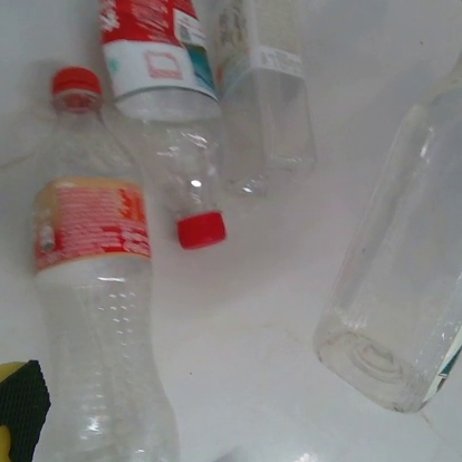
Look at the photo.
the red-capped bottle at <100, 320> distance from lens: 21 cm.
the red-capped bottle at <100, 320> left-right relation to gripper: Left.
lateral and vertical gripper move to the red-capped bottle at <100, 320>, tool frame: Left: 8 cm, down: 7 cm.
